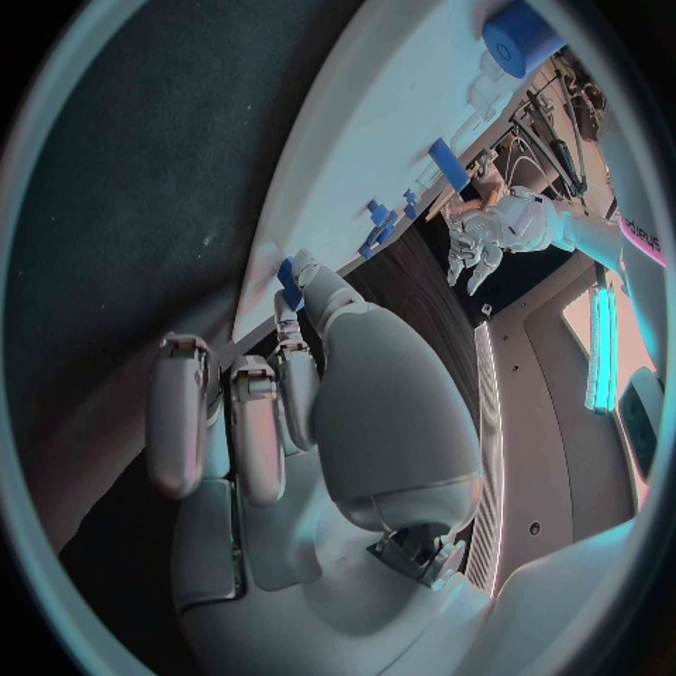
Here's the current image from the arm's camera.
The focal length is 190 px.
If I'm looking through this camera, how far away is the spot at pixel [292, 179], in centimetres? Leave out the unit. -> 6.7
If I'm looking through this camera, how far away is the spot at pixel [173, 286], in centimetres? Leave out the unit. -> 6.8
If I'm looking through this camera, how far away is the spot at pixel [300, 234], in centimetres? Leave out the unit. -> 8.8
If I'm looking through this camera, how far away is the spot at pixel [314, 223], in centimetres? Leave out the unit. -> 8.9
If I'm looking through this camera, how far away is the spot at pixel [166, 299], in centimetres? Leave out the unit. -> 6.8
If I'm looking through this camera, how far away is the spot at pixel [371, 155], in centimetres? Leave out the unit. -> 7.3
